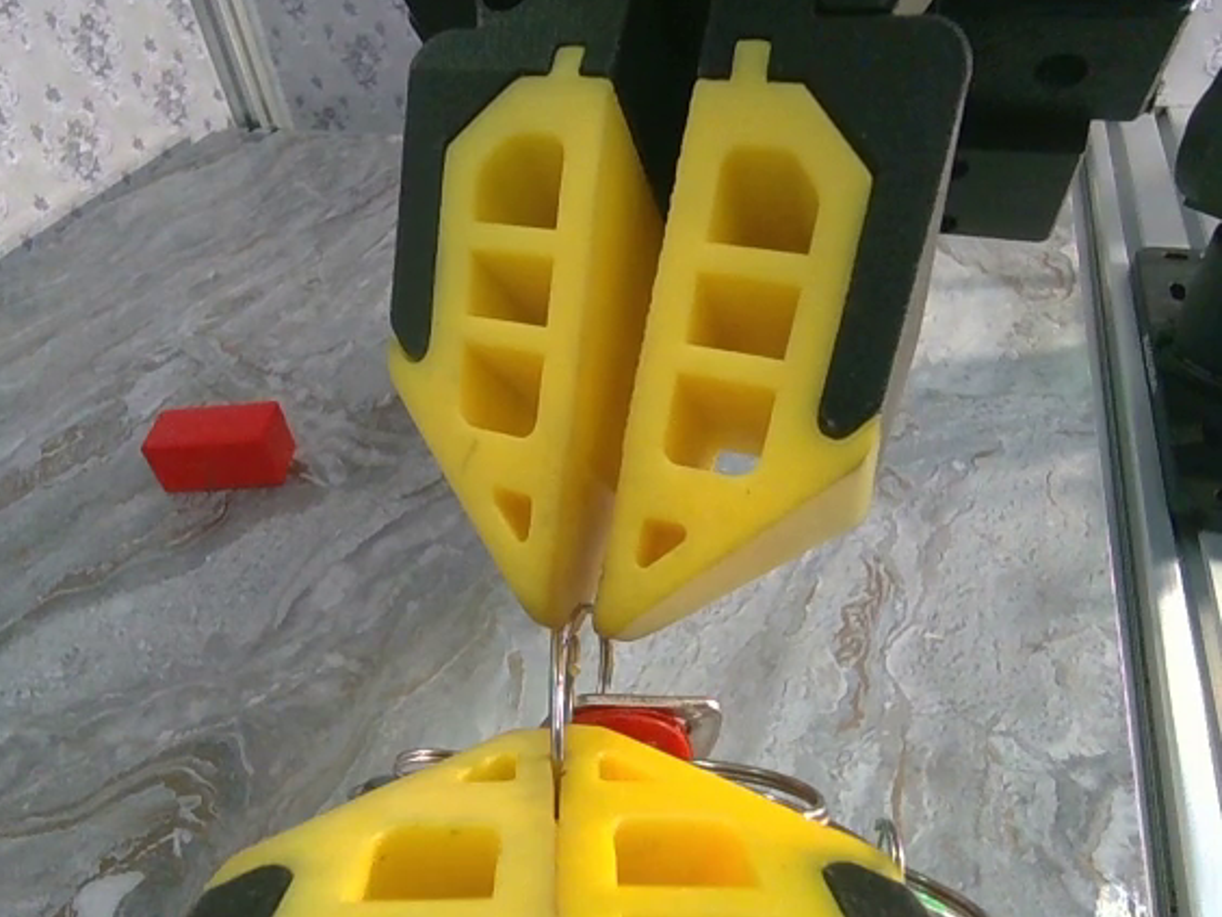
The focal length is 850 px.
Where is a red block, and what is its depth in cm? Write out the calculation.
Location: (237, 445)
Opposite edges: (144, 453), (293, 442)
Apparent span = sqrt((293 - 144)^2 + (453 - 442)^2) = 149 px
Real span: about 6.7 cm
Depth = focal length * real span / apparent span = 850 * 6.7 / 149 = 38.2 cm
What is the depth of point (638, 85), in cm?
9.8
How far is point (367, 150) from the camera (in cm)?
70.1
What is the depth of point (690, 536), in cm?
9.1
